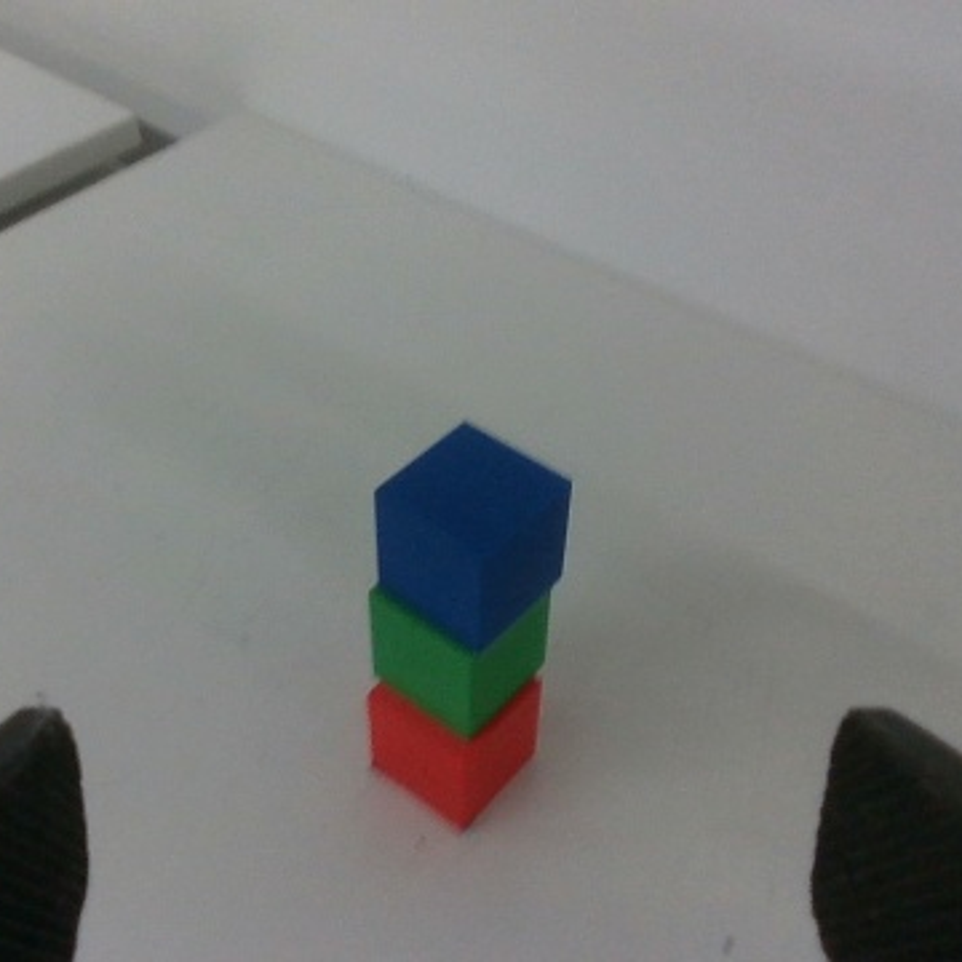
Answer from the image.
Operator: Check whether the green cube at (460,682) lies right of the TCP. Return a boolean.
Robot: True
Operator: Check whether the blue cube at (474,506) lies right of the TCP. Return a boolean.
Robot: True
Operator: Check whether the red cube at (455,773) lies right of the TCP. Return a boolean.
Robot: True
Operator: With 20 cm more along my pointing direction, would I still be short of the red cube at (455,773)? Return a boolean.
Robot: True
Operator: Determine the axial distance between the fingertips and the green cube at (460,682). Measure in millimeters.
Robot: Approx. 286 mm
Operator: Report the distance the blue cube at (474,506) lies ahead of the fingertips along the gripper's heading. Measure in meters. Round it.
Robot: Approx. 0.28 m
